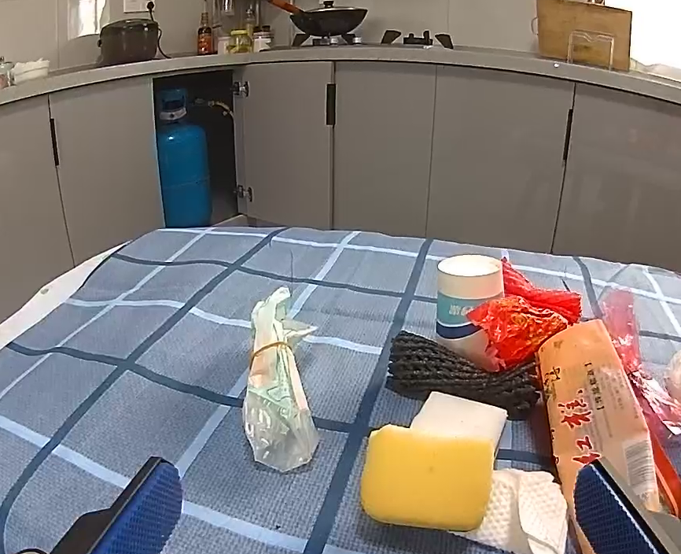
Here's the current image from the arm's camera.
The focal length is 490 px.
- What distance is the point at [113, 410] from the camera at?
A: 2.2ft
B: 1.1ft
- B
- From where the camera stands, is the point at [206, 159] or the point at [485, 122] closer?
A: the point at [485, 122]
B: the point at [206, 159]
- A
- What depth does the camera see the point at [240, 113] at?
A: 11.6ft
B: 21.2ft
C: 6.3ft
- C
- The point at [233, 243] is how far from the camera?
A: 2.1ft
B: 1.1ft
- A
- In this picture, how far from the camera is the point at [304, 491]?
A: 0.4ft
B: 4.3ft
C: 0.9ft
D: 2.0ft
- C
